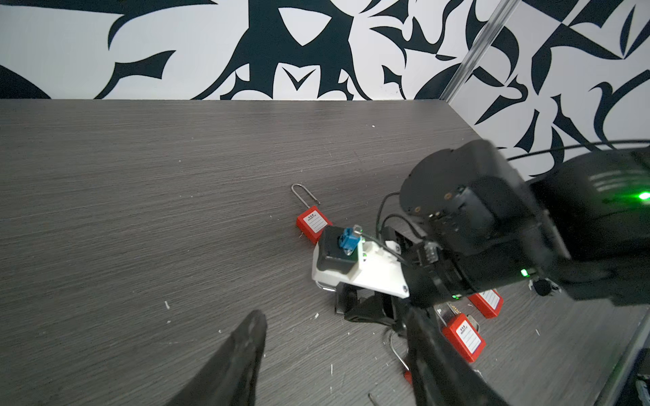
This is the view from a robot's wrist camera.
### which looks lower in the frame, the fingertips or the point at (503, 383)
The point at (503, 383).

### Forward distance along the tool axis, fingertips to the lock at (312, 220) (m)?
0.243 meters.

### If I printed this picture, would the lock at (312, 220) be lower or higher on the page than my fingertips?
Higher.

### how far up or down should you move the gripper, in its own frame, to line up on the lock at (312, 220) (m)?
0.109 meters down.

